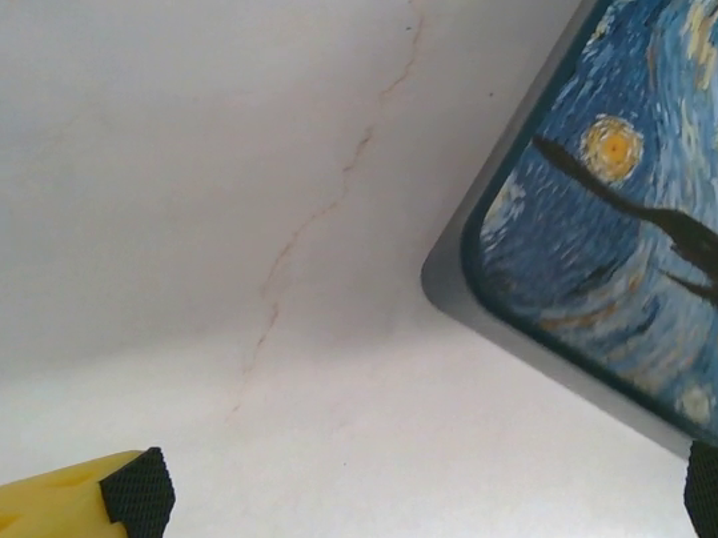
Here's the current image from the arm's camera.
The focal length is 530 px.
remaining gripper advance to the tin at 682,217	0.028 m
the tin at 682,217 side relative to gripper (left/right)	right
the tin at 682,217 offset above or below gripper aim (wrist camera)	0.039 m up
